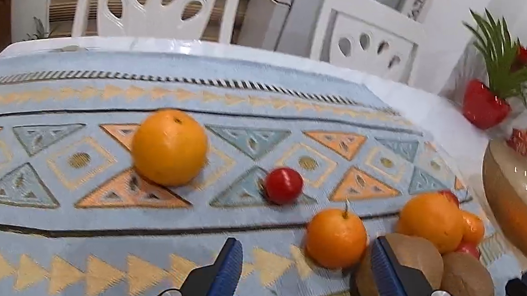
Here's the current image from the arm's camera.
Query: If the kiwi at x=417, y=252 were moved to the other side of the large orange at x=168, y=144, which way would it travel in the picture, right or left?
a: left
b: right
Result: a
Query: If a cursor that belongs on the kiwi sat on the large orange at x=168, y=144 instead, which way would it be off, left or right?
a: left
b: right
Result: a
